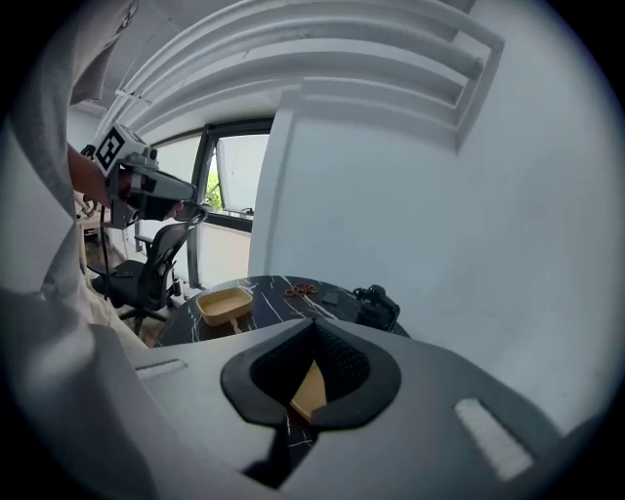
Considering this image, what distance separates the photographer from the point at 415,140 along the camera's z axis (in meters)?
0.57

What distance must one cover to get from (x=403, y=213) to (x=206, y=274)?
5.750ft

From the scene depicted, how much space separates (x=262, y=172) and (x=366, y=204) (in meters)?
0.57

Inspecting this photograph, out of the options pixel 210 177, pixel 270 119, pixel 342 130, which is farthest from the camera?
pixel 210 177

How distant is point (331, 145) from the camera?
657 millimetres

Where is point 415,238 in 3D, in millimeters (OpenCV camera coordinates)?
(501, -47, 655)

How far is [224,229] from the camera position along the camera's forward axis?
1.15m

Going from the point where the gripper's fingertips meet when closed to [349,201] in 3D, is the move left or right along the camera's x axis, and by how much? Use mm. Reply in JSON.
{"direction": "right", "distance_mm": 173}

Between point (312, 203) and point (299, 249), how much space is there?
252mm

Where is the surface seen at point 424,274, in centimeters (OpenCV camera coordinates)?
(57.5, 14.2, 67.0)

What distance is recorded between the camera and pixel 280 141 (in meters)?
0.68

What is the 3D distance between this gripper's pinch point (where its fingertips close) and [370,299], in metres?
0.25

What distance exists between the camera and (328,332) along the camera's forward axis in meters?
0.09

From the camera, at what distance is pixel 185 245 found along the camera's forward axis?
1.23m

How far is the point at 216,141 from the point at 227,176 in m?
0.37

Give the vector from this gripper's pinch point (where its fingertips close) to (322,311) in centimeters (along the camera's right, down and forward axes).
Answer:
(3.5, 19.0, 43.5)

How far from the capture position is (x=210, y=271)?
1290mm

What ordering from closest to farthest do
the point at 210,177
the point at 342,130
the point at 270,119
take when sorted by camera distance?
1. the point at 342,130
2. the point at 270,119
3. the point at 210,177

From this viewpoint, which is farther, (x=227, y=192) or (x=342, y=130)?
(x=227, y=192)

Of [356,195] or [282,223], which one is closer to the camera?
[356,195]

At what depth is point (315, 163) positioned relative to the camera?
2.263ft

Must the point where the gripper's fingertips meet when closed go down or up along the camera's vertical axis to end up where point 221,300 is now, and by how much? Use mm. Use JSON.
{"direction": "down", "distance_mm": 130}

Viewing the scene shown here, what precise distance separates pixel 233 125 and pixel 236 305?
1314 millimetres

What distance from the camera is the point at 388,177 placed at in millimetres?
636

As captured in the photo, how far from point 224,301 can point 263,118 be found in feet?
3.93

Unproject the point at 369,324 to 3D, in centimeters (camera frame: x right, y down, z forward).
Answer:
(11.8, 16.7, 29.0)
